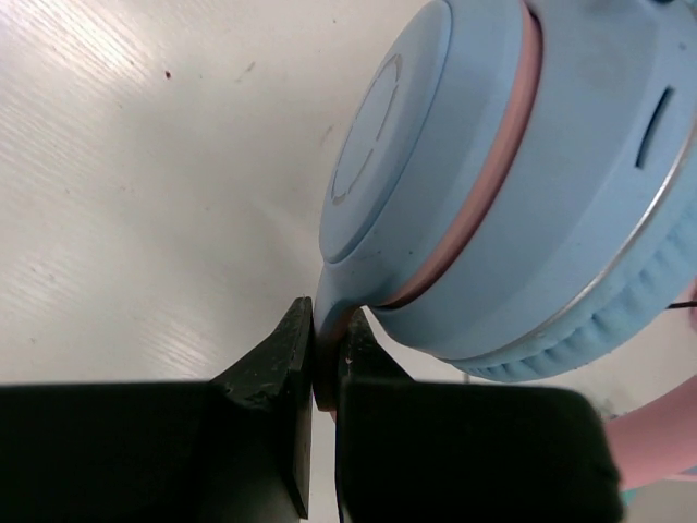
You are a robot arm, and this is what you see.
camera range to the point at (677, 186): 0.063 metres
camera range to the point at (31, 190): 0.238 metres
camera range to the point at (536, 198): 0.072 metres
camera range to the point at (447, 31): 0.084 metres
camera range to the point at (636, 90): 0.064 metres
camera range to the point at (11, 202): 0.237 metres
